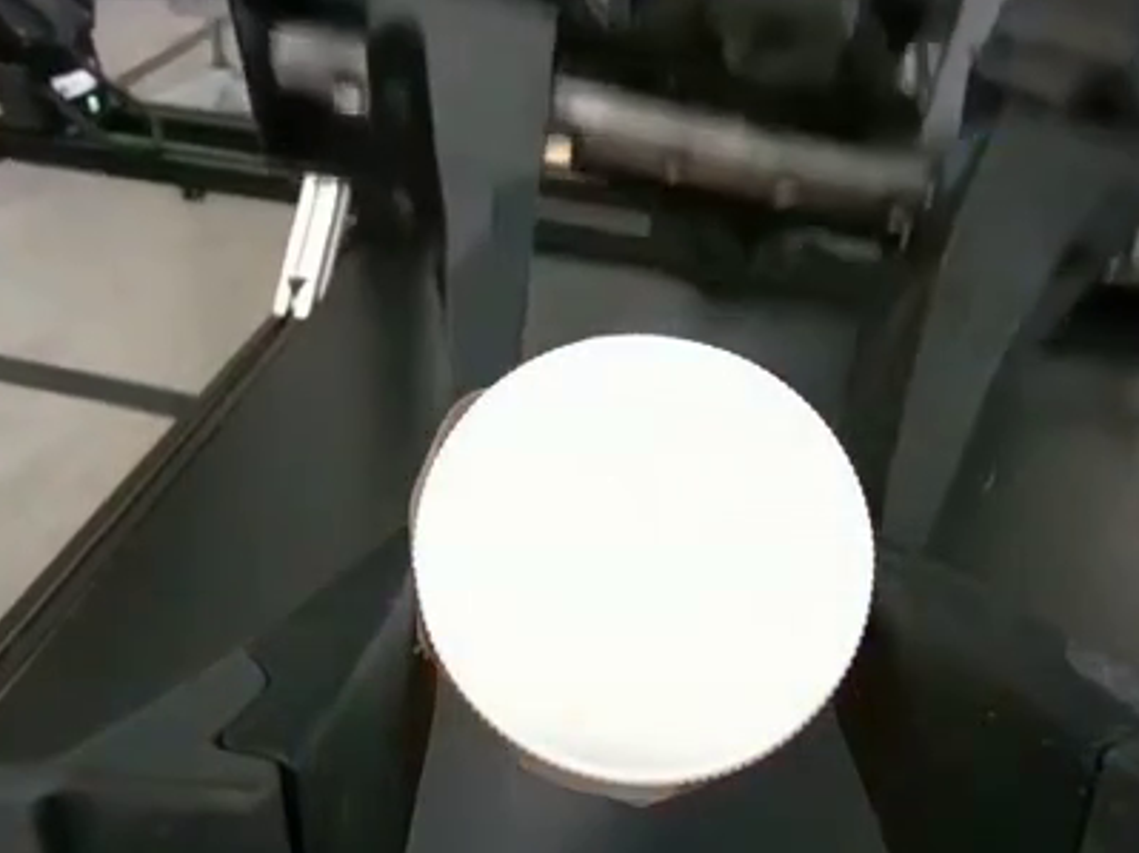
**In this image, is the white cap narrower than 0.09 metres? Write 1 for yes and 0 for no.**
1

